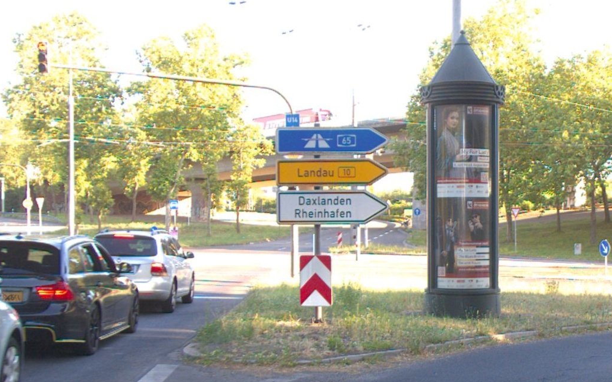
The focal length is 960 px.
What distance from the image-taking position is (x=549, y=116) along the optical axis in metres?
63.8

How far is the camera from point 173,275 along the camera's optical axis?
18.3 meters

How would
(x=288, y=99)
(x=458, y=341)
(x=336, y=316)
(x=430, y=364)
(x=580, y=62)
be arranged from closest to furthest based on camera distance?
(x=430, y=364) → (x=458, y=341) → (x=336, y=316) → (x=288, y=99) → (x=580, y=62)

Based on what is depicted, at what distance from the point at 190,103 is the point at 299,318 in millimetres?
63633

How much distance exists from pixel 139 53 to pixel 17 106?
34.6 feet

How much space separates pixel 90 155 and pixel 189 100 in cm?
999

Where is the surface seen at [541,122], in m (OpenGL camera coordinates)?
(15.68, 4.42, -63.21)

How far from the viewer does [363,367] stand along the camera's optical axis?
474 inches

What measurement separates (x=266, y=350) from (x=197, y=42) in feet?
224

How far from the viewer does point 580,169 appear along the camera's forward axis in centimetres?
6001

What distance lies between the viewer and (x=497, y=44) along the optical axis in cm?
7014

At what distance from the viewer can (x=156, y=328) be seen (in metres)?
16.0

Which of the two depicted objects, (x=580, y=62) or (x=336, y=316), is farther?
(x=580, y=62)

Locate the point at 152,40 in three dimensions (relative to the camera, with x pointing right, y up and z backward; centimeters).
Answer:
(-1159, 1092, -7589)

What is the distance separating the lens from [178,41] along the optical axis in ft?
270

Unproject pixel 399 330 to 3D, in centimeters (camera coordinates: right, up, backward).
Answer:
(137, -196, -1411)

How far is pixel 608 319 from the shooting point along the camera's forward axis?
18712mm

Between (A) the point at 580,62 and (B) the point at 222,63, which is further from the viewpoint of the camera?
(B) the point at 222,63

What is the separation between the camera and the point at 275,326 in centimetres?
1383

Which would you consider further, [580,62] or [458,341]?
[580,62]

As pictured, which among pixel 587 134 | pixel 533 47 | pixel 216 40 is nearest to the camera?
pixel 587 134

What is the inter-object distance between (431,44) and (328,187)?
5612cm

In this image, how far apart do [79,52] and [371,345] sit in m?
70.2
